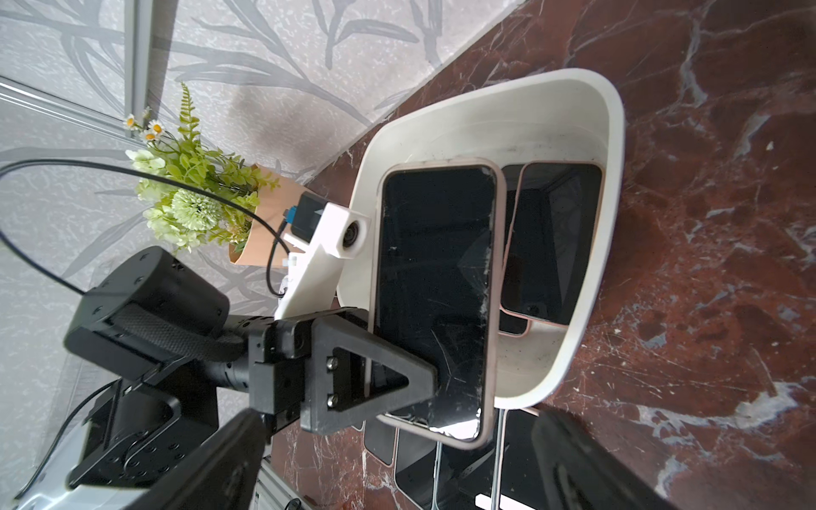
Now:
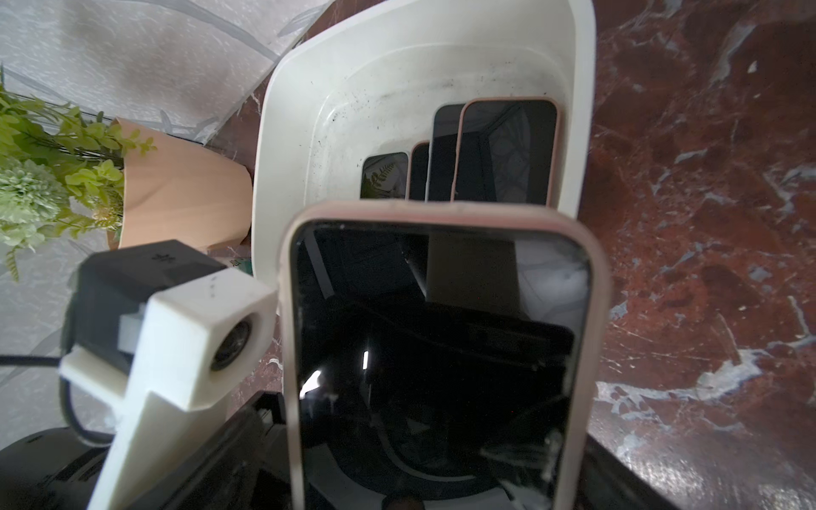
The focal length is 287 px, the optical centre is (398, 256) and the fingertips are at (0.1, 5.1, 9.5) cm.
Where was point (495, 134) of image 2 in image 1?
[556, 193]
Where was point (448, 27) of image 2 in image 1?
[514, 110]
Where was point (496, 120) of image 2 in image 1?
[555, 181]
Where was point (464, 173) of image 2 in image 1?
[523, 218]
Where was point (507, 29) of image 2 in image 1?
[561, 112]
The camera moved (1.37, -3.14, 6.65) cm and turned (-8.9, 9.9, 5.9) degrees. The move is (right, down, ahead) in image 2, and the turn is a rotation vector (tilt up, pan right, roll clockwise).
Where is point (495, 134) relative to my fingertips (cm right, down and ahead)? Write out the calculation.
In image 1: (556, 193)
Lens distortion: small
Without the rotation = (556, 193) rotated by (8.9, -9.9, -5.9) degrees = (493, 138)
Disparity in y = 138 - 134 = 4 px, too small to triangulate
Depth ~ 22.2 cm
Right of the camera ~ 7.5 cm
Down from the camera ~ -8.8 cm
From the fingertips = (right, down, depth) - fingertips = (7.5, -8.8, 22.2) - (0.1, 5.1, 9.5) = (7.4, -13.9, 12.7) cm
If I closed now, would that point be between the fingertips? no
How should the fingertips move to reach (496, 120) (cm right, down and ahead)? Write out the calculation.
In image 1: (555, 181)
Lens distortion: small
Without the rotation = (555, 181) rotated by (8.9, -9.9, -5.9) degrees = (492, 125)
Disparity in y = 125 - 120 = 5 px, too small to triangulate
Depth ~ 22.2 cm
Right of the camera ~ 7.6 cm
Down from the camera ~ -9.8 cm
From the fingertips = (right, down, depth) - fingertips = (7.6, -9.8, 22.2) - (0.1, 5.1, 9.5) = (7.5, -14.9, 12.7) cm
If I closed now, would that point be between the fingertips? no
